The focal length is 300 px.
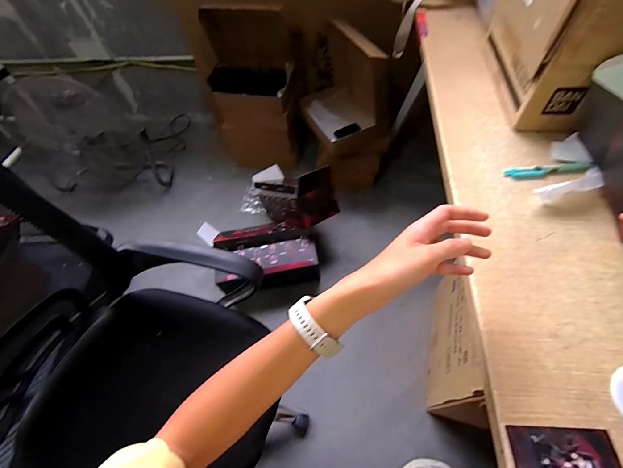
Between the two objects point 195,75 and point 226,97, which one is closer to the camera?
point 226,97

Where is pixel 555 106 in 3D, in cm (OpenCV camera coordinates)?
(40.7, -21.3, 50.8)

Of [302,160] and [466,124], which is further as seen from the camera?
[302,160]

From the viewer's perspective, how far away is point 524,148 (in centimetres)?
53.9

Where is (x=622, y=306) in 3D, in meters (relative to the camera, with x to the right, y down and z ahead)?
(0.397, 0.092, 0.388)

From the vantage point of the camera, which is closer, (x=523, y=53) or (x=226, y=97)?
(x=523, y=53)

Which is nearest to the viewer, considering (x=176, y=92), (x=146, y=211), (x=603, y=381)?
(x=603, y=381)

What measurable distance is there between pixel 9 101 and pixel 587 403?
69.07 inches

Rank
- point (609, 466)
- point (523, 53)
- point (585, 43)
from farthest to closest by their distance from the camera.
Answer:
point (523, 53)
point (585, 43)
point (609, 466)

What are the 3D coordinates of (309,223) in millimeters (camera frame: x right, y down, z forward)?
(-9, -38, 1108)

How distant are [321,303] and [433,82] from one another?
1.897ft

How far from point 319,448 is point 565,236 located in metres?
0.899

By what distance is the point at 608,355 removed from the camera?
0.363 meters

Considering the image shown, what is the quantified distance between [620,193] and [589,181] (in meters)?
0.041

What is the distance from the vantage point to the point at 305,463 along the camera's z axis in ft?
3.030

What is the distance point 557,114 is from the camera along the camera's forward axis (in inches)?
20.47

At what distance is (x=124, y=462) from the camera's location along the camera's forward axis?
265mm

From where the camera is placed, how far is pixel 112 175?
138.1cm

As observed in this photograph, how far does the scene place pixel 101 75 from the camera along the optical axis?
1450 mm

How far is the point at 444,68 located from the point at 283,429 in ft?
3.605

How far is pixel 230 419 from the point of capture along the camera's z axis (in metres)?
0.302

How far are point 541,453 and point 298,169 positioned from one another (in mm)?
1407

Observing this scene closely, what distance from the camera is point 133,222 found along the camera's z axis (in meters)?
1.335
